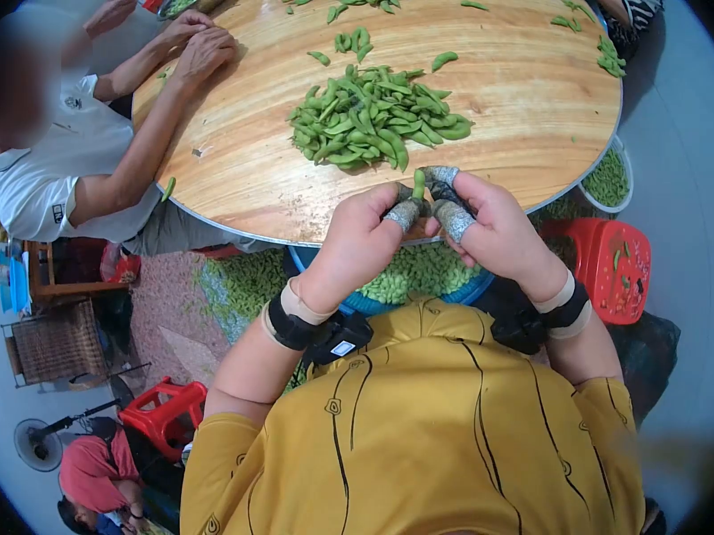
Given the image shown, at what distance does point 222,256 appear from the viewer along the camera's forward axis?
1.186 m

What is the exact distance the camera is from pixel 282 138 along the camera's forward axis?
0.340 m

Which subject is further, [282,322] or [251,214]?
[251,214]

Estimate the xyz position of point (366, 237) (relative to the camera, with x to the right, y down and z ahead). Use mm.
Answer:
(8, -24, 221)

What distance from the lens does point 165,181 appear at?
1.233 ft

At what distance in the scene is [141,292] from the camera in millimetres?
1321

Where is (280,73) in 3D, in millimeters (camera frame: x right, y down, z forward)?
(-119, -302, 339)

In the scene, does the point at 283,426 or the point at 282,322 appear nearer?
the point at 283,426

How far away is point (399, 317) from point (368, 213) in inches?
6.51

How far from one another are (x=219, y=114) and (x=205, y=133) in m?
0.038

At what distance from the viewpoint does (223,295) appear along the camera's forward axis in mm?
1233

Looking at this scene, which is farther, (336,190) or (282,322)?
(336,190)

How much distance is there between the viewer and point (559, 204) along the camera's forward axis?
850 millimetres

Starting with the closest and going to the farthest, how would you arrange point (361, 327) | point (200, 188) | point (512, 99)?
point (361, 327) → point (512, 99) → point (200, 188)

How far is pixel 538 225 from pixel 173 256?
175.4cm

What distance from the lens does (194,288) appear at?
1236 mm

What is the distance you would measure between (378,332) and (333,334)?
0.294 ft

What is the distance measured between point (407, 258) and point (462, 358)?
297mm

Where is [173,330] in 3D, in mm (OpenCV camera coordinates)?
(-1036, 367, 1275)

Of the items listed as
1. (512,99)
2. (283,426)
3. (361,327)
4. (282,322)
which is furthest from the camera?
(512,99)

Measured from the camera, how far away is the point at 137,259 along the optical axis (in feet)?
4.187

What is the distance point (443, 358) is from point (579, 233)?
2.664 ft

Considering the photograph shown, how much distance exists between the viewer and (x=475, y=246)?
209 mm
